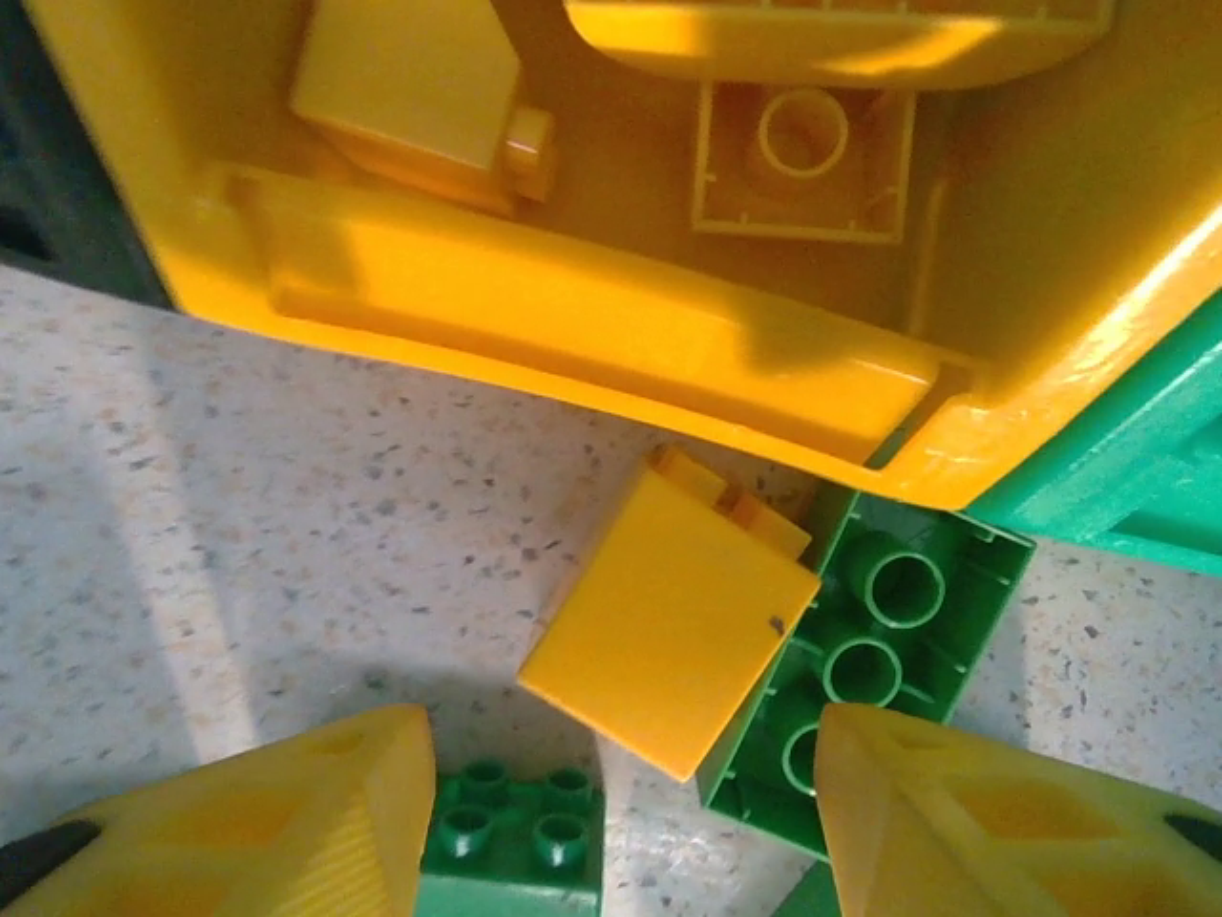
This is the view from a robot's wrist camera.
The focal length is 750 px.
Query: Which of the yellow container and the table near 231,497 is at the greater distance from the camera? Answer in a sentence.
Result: The table is the more distant one.
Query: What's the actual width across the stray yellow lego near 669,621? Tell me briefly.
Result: roughly 3.2 cm
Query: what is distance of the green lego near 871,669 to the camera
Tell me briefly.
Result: Approximately 12.7 cm.
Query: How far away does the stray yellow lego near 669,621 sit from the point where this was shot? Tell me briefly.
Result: Close to 11.3 cm.
